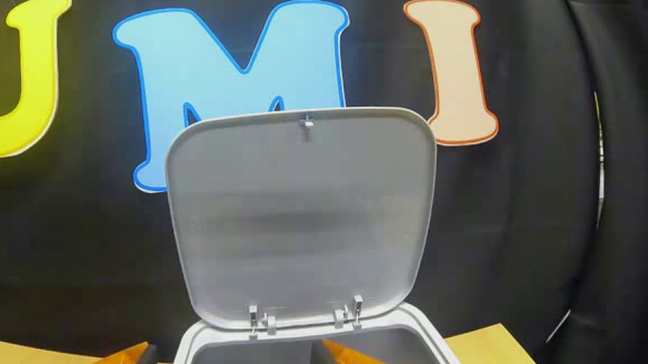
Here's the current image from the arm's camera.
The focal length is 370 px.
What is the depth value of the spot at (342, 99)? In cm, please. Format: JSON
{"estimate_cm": 51.1}
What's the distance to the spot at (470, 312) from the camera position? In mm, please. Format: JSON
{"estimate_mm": 670}
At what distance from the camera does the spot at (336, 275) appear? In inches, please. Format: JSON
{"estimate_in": 10.2}
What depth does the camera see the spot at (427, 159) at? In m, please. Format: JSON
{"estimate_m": 0.244}
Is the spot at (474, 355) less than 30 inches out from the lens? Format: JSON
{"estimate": true}
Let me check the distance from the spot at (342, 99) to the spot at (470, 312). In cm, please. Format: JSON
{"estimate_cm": 55.7}
